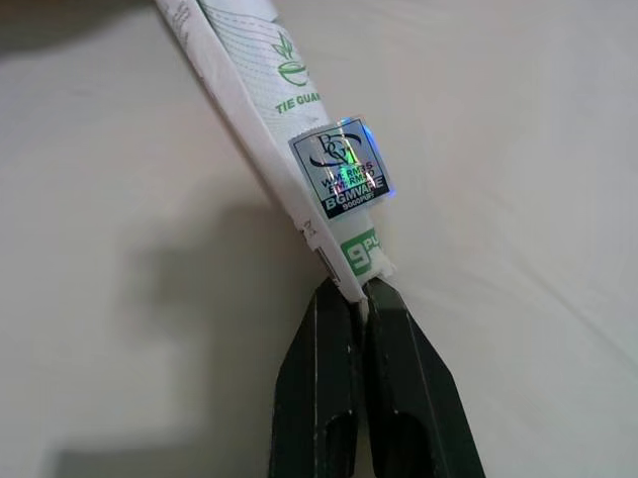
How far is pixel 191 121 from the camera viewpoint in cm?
9.9

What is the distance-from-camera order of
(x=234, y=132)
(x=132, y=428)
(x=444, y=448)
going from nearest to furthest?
(x=444, y=448) → (x=132, y=428) → (x=234, y=132)

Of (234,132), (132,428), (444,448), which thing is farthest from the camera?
(234,132)

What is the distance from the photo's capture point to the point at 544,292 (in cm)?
10.7

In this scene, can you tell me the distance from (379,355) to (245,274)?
36 millimetres

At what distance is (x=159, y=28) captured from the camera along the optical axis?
4.04 inches

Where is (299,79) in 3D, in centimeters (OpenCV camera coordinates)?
(-0.5, -3.8, 9.7)

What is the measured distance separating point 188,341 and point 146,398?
1.4 cm

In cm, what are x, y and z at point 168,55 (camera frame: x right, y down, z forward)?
(-3.8, -4.6, 10.1)

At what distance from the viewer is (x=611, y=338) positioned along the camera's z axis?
0.105 metres

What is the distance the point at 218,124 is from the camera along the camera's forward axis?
10.1 cm

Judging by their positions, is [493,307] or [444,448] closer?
[444,448]

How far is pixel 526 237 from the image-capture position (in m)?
0.110

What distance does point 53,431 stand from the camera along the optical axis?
0.078 meters

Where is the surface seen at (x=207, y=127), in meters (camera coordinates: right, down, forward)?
(-0.027, -0.027, 0.100)

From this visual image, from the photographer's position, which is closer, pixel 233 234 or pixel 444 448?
pixel 444 448

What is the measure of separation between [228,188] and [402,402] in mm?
61

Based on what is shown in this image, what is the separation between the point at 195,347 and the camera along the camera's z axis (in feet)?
0.286

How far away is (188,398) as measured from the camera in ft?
0.277

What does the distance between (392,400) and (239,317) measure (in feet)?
0.126

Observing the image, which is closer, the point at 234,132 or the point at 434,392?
the point at 434,392

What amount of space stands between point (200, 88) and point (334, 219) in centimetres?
4.9

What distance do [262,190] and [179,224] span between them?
21 millimetres
